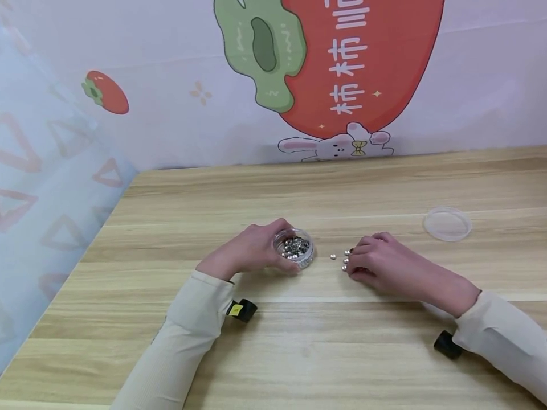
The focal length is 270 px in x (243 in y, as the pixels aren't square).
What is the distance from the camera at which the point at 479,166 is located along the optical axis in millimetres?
499

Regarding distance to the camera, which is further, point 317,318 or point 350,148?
point 350,148

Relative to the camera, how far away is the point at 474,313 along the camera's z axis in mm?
257

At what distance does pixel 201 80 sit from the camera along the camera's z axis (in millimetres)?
502

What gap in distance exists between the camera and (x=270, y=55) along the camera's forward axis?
1.429 ft

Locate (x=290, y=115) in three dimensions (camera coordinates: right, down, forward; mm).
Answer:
(34, -190, 511)

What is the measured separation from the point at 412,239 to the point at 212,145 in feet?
1.512

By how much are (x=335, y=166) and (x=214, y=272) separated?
15.10 inches

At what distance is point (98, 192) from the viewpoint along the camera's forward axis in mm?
627

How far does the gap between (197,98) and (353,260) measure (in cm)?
43.6

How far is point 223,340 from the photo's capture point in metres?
0.384

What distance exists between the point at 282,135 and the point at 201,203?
0.237 metres

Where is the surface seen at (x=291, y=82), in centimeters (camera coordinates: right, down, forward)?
(3.2, -23.5, 46.0)

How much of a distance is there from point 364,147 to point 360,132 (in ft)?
0.155

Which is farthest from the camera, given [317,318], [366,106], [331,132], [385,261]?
[331,132]

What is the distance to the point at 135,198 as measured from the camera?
648 mm

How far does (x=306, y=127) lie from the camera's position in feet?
1.719

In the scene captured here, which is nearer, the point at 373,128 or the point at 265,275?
the point at 265,275

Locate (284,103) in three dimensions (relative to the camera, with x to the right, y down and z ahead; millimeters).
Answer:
(22, -208, 494)

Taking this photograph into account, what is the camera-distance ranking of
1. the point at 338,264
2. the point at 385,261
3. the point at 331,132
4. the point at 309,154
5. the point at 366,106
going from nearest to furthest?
the point at 385,261
the point at 338,264
the point at 366,106
the point at 331,132
the point at 309,154

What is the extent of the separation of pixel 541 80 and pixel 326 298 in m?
0.554

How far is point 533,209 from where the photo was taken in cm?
41.3

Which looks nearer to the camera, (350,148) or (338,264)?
(338,264)
